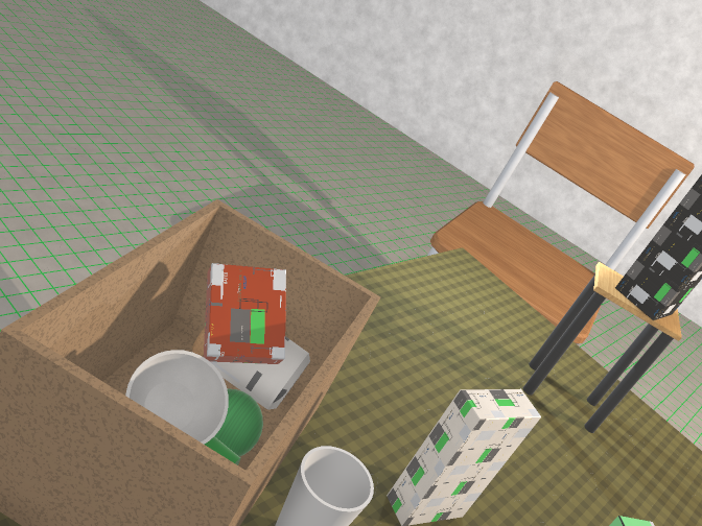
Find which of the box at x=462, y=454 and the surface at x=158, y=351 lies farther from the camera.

the surface at x=158, y=351

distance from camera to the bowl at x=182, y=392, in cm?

63.1 cm

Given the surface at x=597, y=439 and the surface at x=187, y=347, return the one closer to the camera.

the surface at x=187, y=347

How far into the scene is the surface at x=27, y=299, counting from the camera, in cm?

166.2 cm

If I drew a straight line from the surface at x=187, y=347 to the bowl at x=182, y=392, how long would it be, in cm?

18.7 cm

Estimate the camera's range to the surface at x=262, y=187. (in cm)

257.0 cm

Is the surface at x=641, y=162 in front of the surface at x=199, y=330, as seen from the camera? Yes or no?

no

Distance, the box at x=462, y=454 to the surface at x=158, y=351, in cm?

34.3 cm

